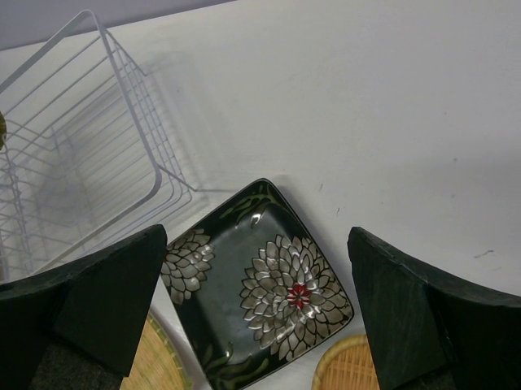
Relative to the photo, should the black flowered plate at (257, 294) be pushed down or up so it arrives at the yellowish woven plate at (346, 367)?
down
From the camera's view, does the yellowish woven plate at (346, 367) sit to the right or to the left of the black flowered plate at (257, 294)?
right
